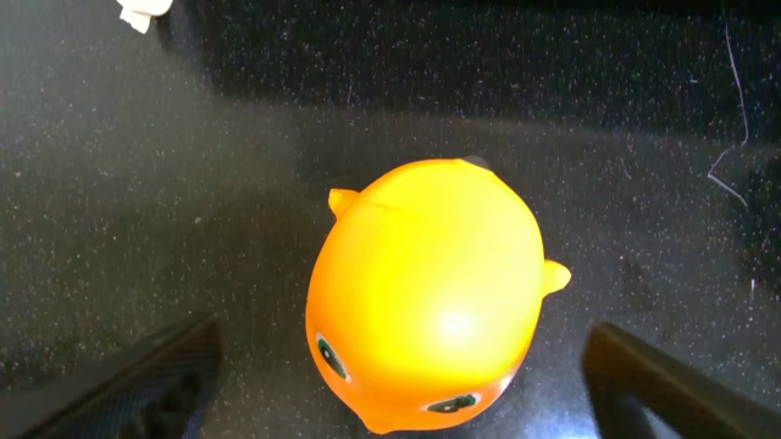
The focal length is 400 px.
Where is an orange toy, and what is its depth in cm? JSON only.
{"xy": [426, 293], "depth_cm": 8.1}
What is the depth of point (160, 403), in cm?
8.0
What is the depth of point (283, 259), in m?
0.23
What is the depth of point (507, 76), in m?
0.25
